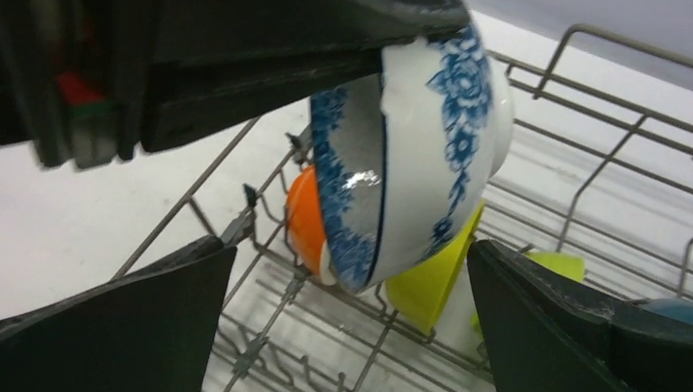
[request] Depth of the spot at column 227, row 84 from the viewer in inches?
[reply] 3.3 in
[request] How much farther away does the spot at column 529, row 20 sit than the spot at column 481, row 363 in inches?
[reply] 9.4 in
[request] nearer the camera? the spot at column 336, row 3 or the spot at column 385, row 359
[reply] The spot at column 336, row 3
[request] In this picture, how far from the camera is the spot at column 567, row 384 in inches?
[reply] 3.2 in
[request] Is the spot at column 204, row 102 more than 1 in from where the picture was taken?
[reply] Yes
